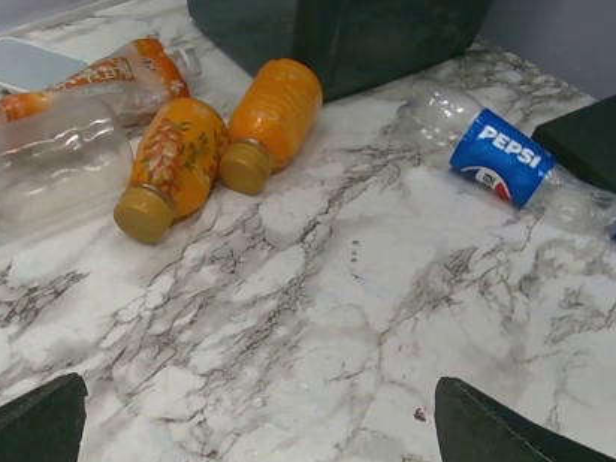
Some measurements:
If someone pokes the right side of the cap near column 142, row 213 from the camera's perspective, does it slide closer or farther with respect to the Pepsi-labelled bottle near column 449, row 126?
Farther

Rotating the image by a half turn, which half holds the Pepsi-labelled bottle near column 449, row 126, right or left?
Left

